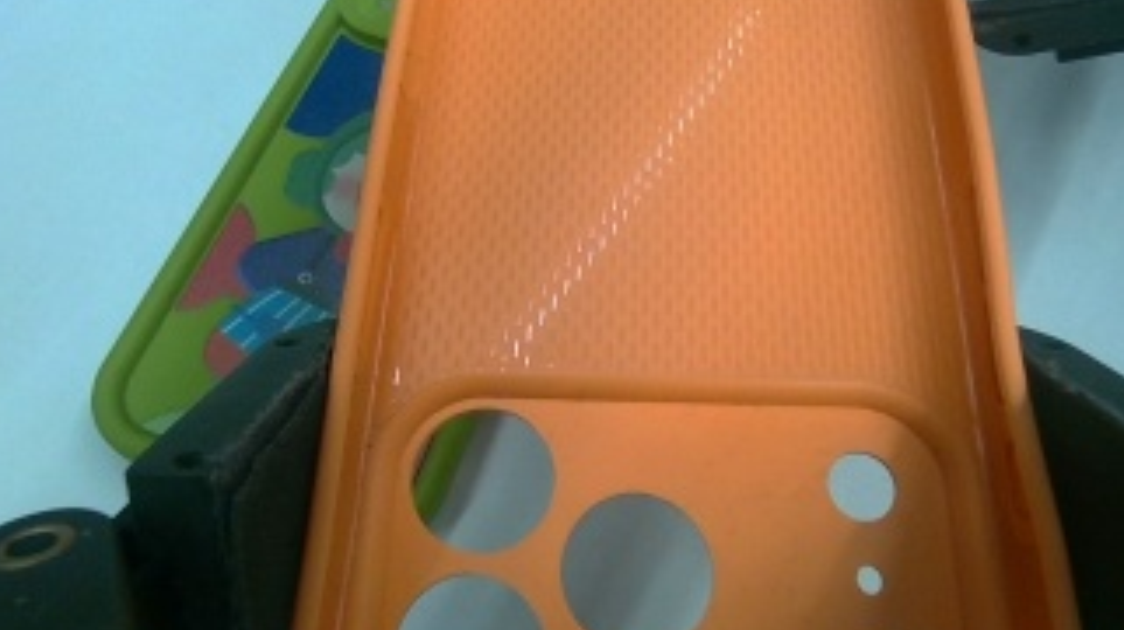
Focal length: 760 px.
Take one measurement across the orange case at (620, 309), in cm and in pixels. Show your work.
Real size ≈ 7.0 cm
Edge pixels: (344, 309), (1010, 309)
Size in the image = 1010 - 344 = 666 px
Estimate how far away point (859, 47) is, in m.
0.100
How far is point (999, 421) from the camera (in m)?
0.078
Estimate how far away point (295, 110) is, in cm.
18.1
